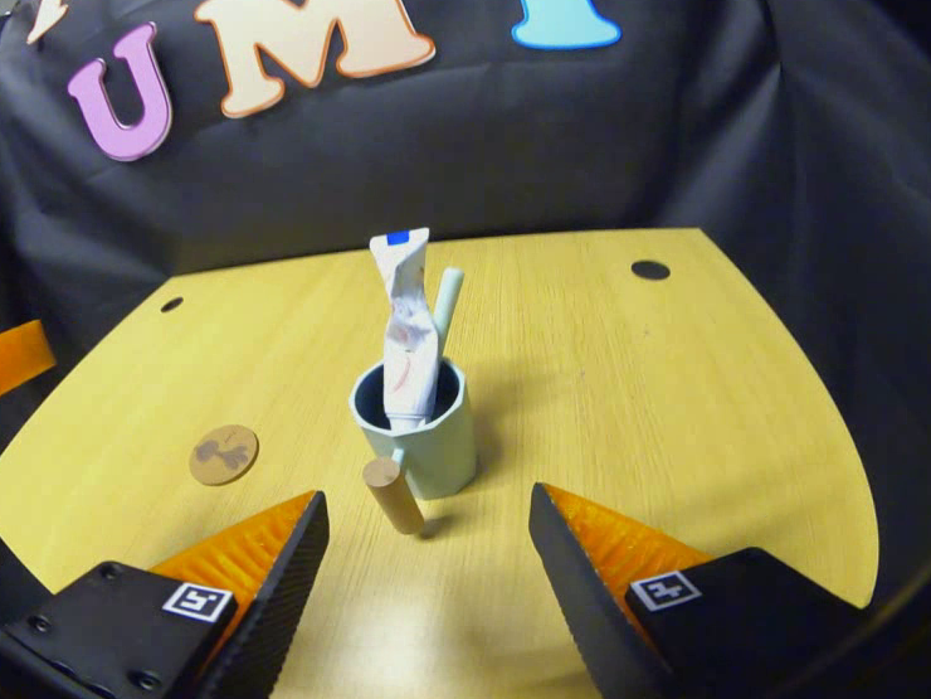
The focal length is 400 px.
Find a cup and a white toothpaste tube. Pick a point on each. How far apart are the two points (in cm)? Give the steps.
Cup: at (438, 462), depth ~ 25.7 cm
White toothpaste tube: at (399, 248), depth ~ 26.8 cm
Difference across the image ~ 16.5 cm
Depth difference = 26.8 - 25.7 = 1.1 cm
Straight-line distance = sqrt(difference across the image**2 + depth difference**2) = sqrt(16.5**2 + 1.1**2) = 16.5 cm
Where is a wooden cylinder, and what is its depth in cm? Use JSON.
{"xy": [381, 472], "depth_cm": 20.5}
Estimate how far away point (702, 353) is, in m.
0.349
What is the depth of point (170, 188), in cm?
61.2
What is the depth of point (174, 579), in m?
0.066
